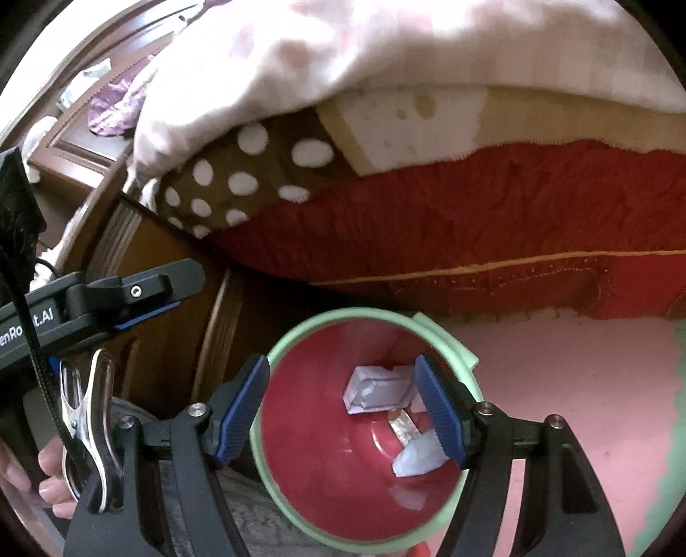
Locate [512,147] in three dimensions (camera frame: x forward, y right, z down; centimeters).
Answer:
(13.3, 11.6, -9.6)

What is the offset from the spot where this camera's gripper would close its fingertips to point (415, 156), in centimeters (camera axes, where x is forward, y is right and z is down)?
(3.4, 4.9, -12.8)

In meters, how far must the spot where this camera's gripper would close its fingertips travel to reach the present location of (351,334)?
0.175

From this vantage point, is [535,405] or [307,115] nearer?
[307,115]

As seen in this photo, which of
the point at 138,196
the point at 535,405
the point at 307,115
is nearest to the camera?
the point at 307,115

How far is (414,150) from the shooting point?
15.8 centimetres

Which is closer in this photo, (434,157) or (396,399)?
(434,157)

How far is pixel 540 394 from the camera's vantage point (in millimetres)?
305

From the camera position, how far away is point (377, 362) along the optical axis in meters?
0.381

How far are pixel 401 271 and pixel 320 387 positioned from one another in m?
0.198

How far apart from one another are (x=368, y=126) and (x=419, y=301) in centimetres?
26.3

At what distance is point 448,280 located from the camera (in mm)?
298

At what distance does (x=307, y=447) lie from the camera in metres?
0.311

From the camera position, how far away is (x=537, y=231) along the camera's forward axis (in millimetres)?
193

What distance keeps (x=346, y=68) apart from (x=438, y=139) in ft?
0.255

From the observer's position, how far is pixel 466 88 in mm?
103

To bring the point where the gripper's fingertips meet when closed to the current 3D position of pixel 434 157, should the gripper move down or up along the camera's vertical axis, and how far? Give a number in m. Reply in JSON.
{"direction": "up", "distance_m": 0.127}

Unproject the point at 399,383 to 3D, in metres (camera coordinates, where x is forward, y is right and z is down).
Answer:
(0.380, 0.087, 0.147)

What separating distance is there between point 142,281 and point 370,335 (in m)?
0.250

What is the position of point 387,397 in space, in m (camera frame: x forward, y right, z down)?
(0.382, 0.069, 0.171)

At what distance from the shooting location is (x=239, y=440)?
0.076 metres

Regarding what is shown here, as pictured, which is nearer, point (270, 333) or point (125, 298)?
point (125, 298)

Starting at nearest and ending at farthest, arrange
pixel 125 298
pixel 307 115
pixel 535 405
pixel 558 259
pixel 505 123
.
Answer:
pixel 125 298 → pixel 505 123 → pixel 307 115 → pixel 558 259 → pixel 535 405

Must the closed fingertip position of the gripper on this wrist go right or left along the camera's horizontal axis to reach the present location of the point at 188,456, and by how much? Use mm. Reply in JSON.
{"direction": "left", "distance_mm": 44}

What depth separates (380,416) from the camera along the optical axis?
42.0cm

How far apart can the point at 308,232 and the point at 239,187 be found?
0.085m

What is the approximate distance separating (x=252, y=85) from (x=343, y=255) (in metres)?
0.207
